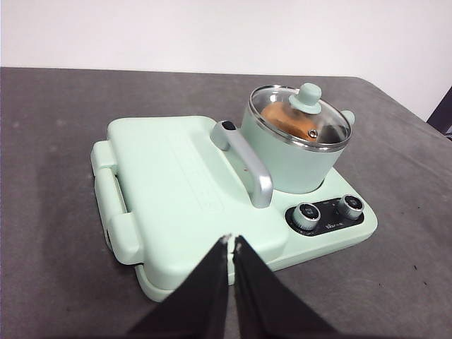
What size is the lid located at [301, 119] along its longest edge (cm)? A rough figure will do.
It's 15 centimetres long.

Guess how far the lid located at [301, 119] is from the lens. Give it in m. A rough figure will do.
About 0.46 metres from the camera.

